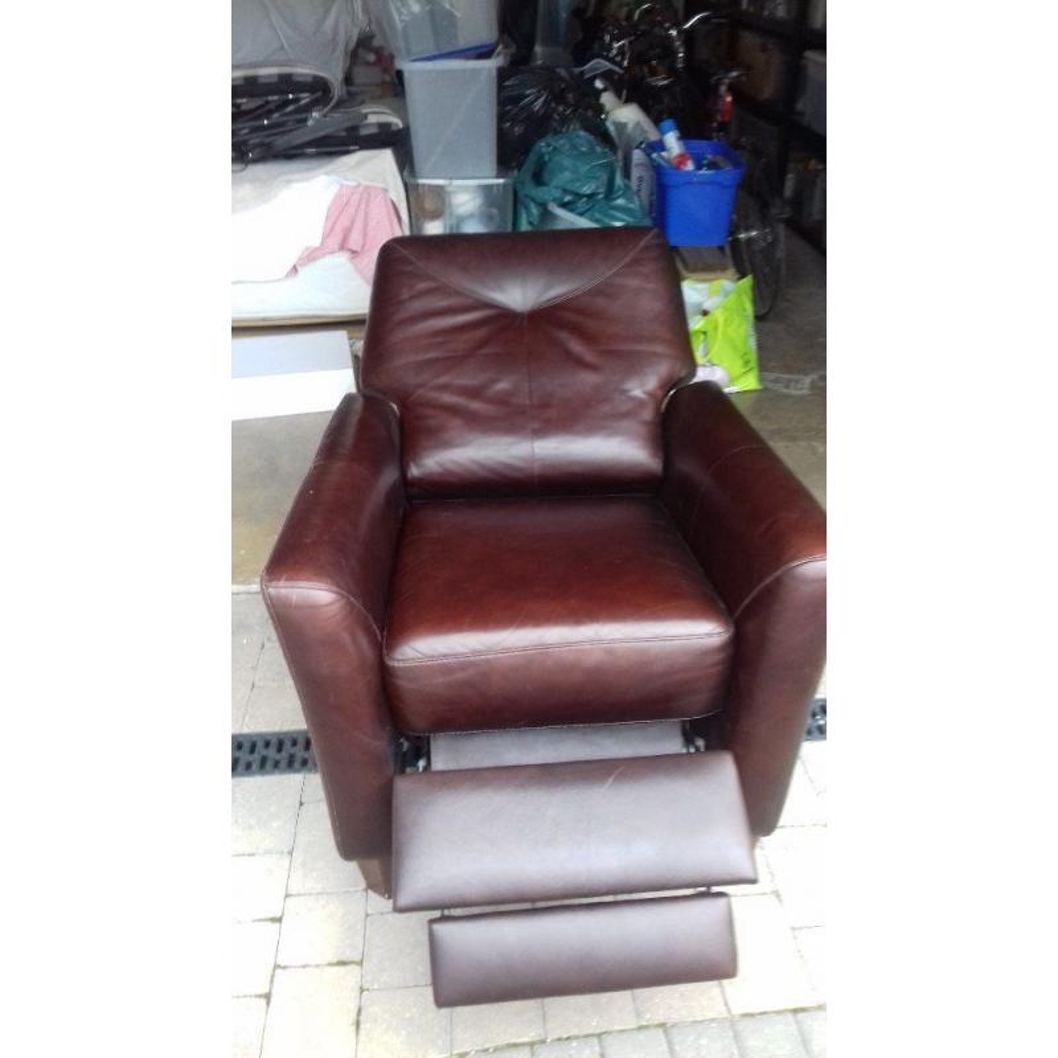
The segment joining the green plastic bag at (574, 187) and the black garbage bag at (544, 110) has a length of 1.8 ft.
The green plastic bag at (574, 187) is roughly 1.2 ft across.
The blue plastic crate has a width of 1.1 ft.
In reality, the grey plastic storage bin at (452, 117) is 1.2 ft wide.
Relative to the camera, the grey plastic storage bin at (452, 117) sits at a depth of 12.5 ft.
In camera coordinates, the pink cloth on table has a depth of 12.3 ft.
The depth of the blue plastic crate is 12.5 ft.
